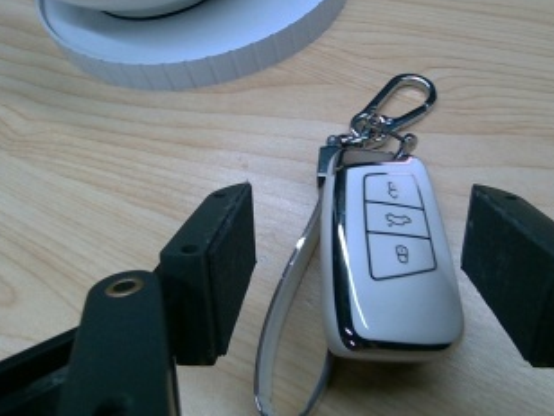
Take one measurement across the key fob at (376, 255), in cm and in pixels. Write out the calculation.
Actual size ≈ 3.3 cm
Opposite edges: (322, 257), (448, 253)
Size in the image = √((448 - 322)² + (257 - 253)²) = 126 px
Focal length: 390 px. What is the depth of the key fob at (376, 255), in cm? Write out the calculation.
Distance = focal length · actual size / size in the image = 390 · 3.3 / 126 = 10.2 cm
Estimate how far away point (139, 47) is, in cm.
17.7
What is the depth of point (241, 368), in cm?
11.9
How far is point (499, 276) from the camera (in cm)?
8.4
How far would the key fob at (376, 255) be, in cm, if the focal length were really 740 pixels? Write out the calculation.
Distance = focal length · actual size / size in the image = 740 · 3.3 / 126 = 19.4 cm
